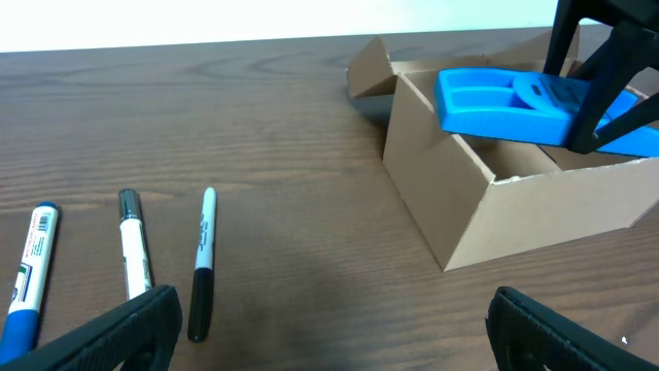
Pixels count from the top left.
In a per-half count of items, which half's total, left or right, does the white marker located at (204, 277) not add to? Format: JSON Answer: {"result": "right"}
Would moving the gripper leftward in the image take it from the white marker located at (204, 277) toward the blue-capped marker located at (19, 335)? Format: JSON Answer: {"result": "yes"}
Suppose a robot drags the box located at (505, 199) a little to the right. Relative to the image, is that toward the centre or away from the centre? Format: JSON Answer: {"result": "away from the centre"}
